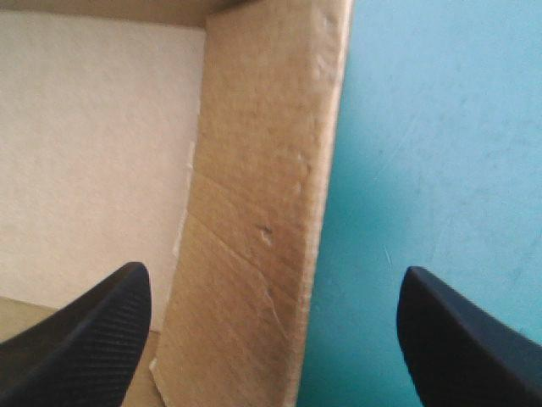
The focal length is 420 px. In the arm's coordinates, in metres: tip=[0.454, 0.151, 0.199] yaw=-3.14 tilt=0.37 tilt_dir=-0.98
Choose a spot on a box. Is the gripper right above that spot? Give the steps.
Box: at (110, 177)
Spot straight below the gripper: (313, 233)
Error right in the image ≈ -0.117 m
Error up in the image ≈ 0.027 m
Image right, in the arm's axes = (cos(yaw), sin(yaw)) = (cos(-3.14), sin(-3.14)) = (-1.000, -0.002)
Image up, in the arm's axes = (-sin(yaw), cos(yaw)) = (0.002, -1.000)
Move = error right × image right + error up × image up = -0.117 × (-1.000, -0.002) + 0.027 × (0.002, -1.000) = (0.117, -0.027) m
Target = tip + move = (0.454, 0.151) + (0.117, -0.027) = (0.571, 0.124) m
Distance to move = √(0.117² + (-0.027)²) = 0.120 m
Lined up (within 0.02 m)? 0.120 ≥ 0.02, so no
